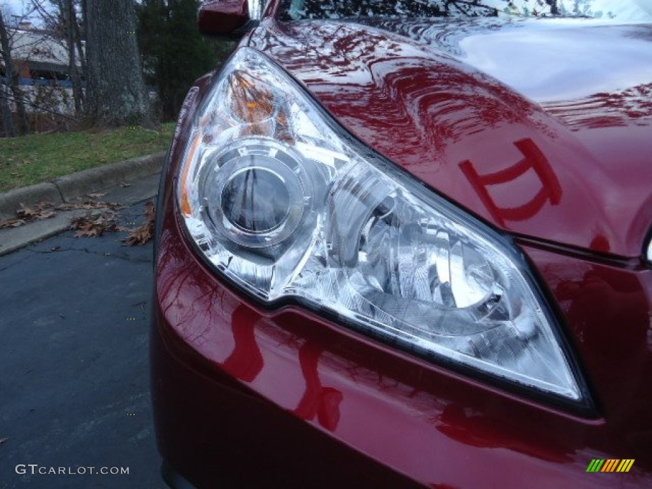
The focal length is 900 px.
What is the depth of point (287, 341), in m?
0.899
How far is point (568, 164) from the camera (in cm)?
87.2
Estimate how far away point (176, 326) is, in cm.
93.8
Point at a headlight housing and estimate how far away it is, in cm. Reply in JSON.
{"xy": [356, 233], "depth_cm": 91.0}
